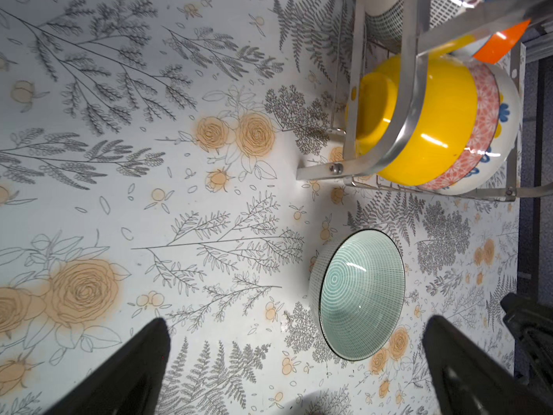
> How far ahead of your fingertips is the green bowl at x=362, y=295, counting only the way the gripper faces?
Close to 15.7 cm.
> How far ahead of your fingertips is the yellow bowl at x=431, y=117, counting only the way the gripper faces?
Close to 12.6 cm.
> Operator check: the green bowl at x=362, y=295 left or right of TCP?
Right, that's it.
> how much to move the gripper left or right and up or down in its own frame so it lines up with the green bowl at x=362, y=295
Shift 8.0 cm to the right and 16.7 cm down.
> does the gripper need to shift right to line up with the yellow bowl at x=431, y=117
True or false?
True.
